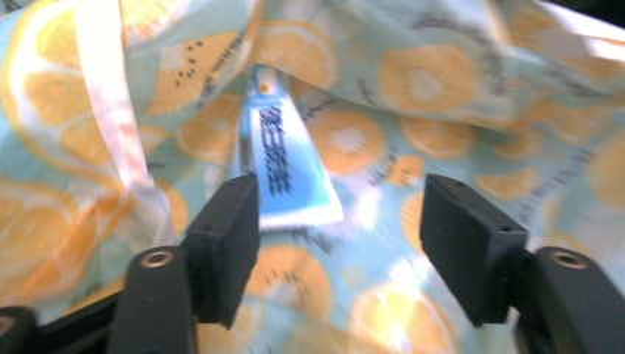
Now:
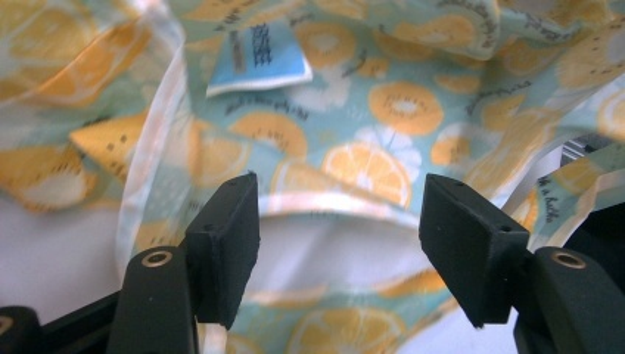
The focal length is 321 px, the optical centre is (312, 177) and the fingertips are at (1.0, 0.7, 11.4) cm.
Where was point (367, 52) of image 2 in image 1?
[397, 150]
